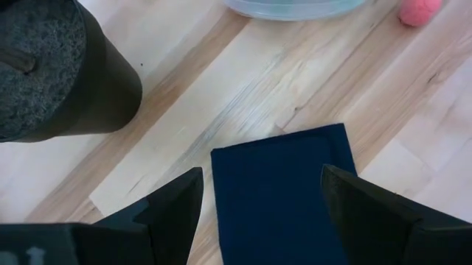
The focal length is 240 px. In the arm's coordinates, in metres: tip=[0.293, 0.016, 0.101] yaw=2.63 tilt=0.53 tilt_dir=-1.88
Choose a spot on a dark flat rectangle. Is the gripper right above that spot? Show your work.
Dark flat rectangle: pixel (284, 199)
Going straight down, the gripper lands at: (264, 175)
Error right in the picture ≈ 0.017 m
Error up in the picture ≈ -0.019 m
Picture right, in the arm's axes = (cos(yaw), sin(yaw)) = (cos(2.63), sin(2.63)) = (-0.872, 0.490)
Picture up, in the arm's axes = (-sin(yaw), cos(yaw)) = (-0.490, -0.872)
Move = error right × picture right + error up × picture up = 0.017 × (-0.872, 0.490) + (-0.019) × (-0.490, -0.872) = (-0.006, 0.025) m
New position = tip + move = (0.293, 0.016) + (-0.006, 0.025) = (0.287, 0.041) m
Distance to move = √((-0.006)² + 0.025²) = 0.026 m
Lined up (within 0.02 m)? 0.026 ≥ 0.02, so no
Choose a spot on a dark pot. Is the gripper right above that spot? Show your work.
Dark pot: pixel (66, 73)
Going straight down, the gripper lands at: (264, 175)
Error right in the picture ≈ -0.141 m
Error up in the picture ≈ 0.075 m
Picture right, in the arm's axes = (cos(yaw), sin(yaw)) = (cos(2.63), sin(2.63)) = (-0.872, 0.490)
Picture up, in the arm's axes = (-sin(yaw), cos(yaw)) = (-0.490, -0.872)
Move = error right × picture right + error up × picture up = -0.141 × (-0.872, 0.490) + 0.075 × (-0.490, -0.872) = (0.086, -0.134) m
New position = tip + move = (0.293, 0.016) + (0.086, -0.134) = (0.379, -0.118) m
Distance to move = √(0.086² + (-0.134)²) = 0.159 m
Lined up (within 0.02 m)? 0.159 ≥ 0.02, so no
